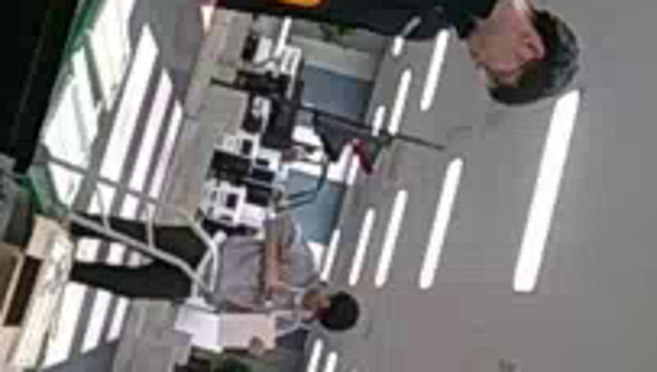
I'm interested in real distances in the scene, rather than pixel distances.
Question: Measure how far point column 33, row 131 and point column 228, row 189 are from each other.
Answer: Approx. 9.01 m

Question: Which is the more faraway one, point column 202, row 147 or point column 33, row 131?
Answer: Point column 202, row 147

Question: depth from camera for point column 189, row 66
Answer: Approx. 6.50 m

